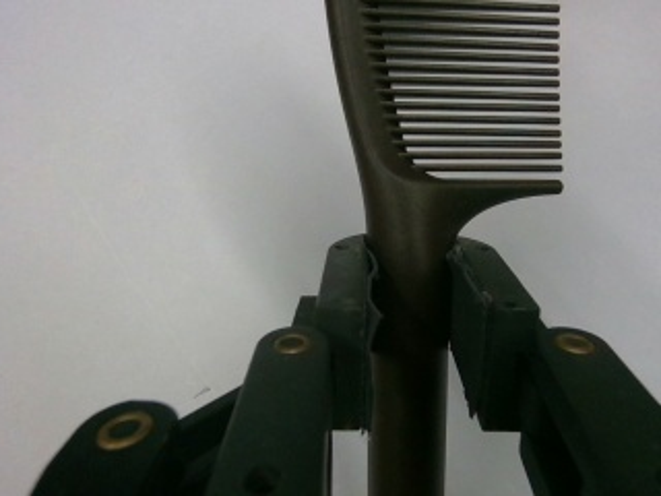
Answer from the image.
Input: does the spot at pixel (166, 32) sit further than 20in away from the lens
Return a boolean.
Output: False
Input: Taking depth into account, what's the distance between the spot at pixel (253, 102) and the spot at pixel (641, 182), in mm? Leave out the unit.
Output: 166
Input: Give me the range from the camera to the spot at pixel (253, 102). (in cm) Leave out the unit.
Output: 19.8
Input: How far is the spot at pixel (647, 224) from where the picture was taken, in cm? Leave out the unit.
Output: 16.6
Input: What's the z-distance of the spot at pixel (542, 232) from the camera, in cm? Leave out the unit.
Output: 16.9
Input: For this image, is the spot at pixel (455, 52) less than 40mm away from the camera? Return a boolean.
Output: False
